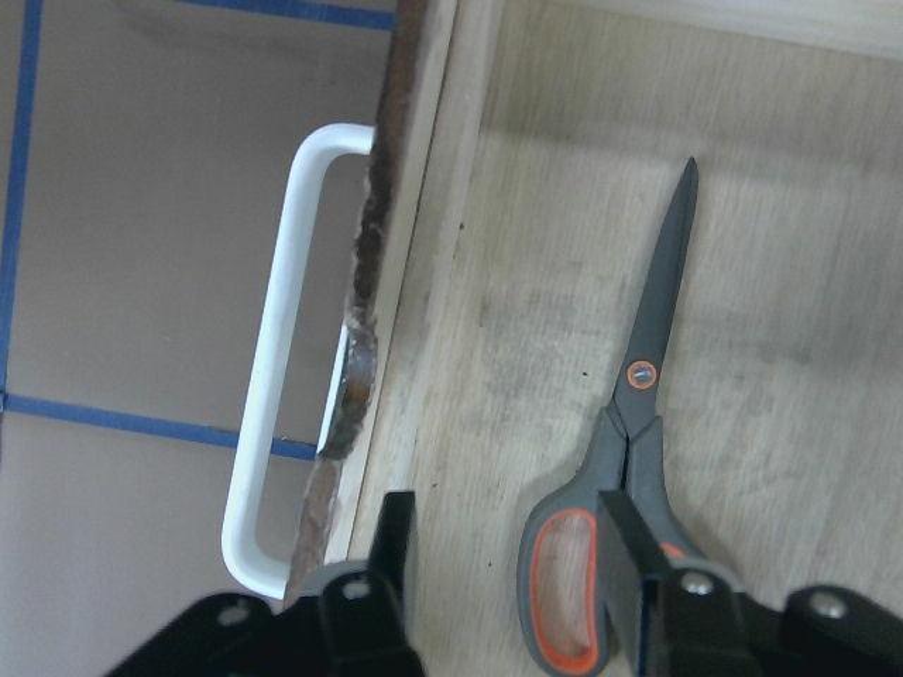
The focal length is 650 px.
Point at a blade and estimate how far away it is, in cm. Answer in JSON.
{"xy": [638, 381], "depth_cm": 24.0}
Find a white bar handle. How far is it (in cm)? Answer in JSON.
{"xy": [256, 570], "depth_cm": 22.7}
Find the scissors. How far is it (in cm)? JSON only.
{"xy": [622, 459], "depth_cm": 24.0}
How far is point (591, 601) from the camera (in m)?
0.241
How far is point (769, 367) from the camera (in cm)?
24.0
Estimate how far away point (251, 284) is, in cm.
37.1
